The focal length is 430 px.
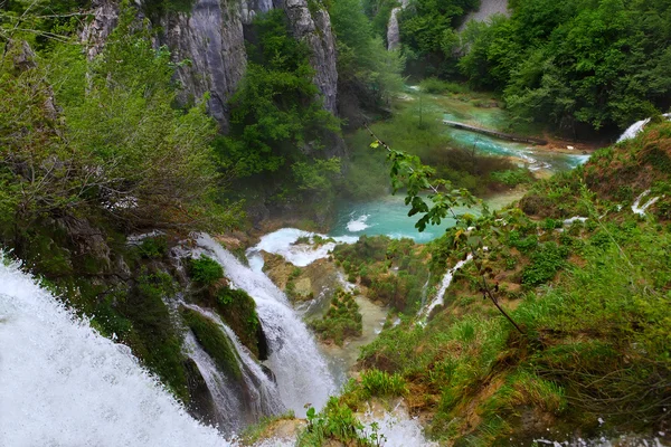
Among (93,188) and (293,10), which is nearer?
(93,188)

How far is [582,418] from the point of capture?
329 cm

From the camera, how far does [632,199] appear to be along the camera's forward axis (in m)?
11.1

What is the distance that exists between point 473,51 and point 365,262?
27.9 meters

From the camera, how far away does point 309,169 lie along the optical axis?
2058cm

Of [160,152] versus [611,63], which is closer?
[160,152]

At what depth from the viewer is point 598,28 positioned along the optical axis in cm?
2500

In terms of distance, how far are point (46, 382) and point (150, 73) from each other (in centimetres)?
859

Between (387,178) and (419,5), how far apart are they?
29494 millimetres

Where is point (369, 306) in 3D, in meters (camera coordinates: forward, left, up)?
(13.64, -1.08, -2.64)

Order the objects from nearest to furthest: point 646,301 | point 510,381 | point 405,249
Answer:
point 646,301
point 510,381
point 405,249

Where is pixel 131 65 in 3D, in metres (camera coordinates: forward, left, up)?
(10.13, 4.80, 3.72)

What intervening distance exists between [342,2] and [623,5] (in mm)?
17071

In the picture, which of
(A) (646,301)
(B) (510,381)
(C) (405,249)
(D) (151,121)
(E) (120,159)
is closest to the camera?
(A) (646,301)

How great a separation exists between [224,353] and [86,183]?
3536 mm

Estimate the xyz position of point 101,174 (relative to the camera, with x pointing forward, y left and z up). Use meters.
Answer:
(6.30, 3.42, 0.71)

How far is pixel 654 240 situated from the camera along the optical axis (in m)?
3.28

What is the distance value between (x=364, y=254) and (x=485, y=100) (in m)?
24.7

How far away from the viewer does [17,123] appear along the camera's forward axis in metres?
5.18

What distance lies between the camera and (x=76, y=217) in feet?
20.6

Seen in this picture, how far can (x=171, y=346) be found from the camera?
251 inches

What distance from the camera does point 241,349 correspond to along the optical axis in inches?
327
